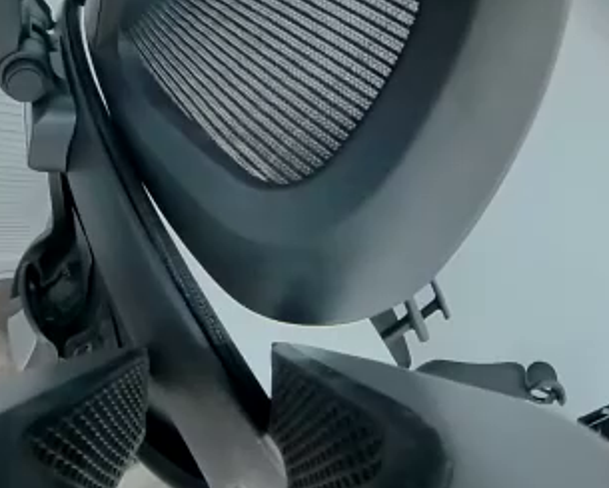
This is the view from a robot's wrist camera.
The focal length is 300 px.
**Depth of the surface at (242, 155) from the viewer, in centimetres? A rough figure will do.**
11 centimetres

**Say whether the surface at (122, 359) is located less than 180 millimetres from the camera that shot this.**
yes

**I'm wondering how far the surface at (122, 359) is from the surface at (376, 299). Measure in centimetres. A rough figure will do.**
9 centimetres

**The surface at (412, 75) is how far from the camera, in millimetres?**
80 millimetres

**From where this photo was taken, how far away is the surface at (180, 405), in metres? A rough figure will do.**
0.12 metres

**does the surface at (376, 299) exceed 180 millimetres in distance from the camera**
no

